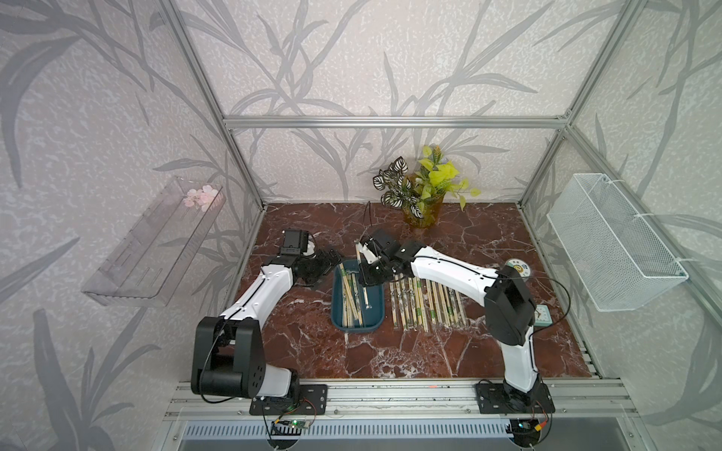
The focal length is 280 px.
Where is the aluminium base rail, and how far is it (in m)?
(570, 400), 0.760 m
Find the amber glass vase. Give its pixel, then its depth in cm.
(430, 208), 118.3 cm
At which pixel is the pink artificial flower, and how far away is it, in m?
(202, 199), 0.779 m
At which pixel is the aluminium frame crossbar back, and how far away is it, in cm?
(232, 123), 94.4 cm
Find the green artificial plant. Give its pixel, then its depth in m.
(433, 177), 0.978 m
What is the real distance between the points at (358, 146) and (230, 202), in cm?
53.4
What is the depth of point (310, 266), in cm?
75.1
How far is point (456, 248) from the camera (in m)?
1.076
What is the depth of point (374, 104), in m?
0.938
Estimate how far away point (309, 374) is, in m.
0.795
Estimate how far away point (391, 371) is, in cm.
79.9
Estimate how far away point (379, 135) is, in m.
1.023
